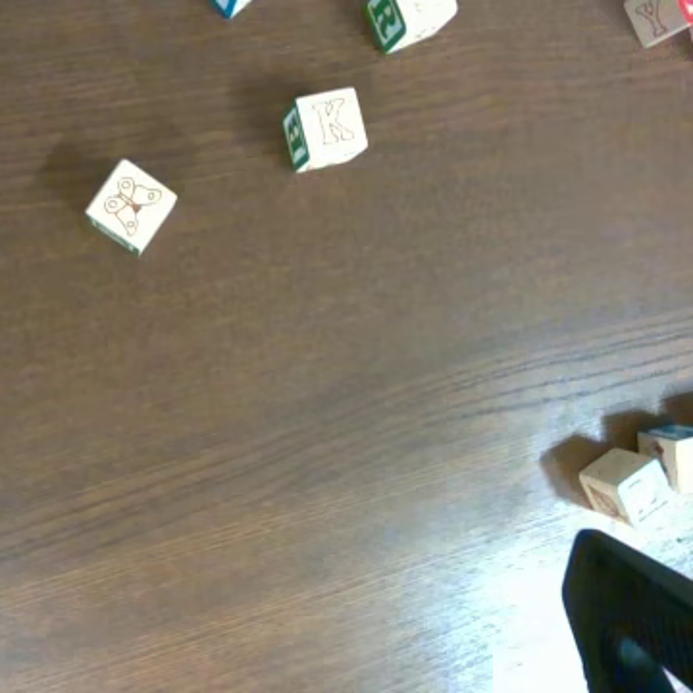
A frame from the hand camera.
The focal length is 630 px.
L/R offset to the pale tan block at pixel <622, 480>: right by 20.0 centimetres
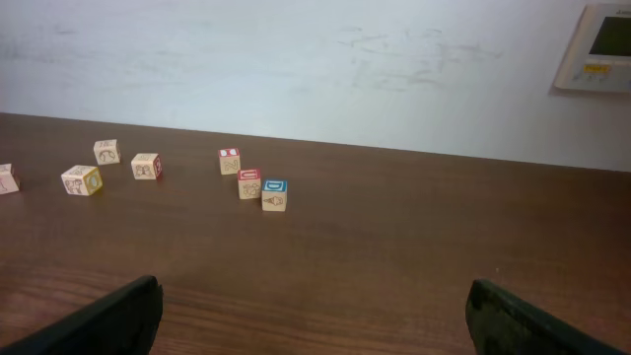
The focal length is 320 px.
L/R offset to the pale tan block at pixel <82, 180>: left by 30.7 centimetres
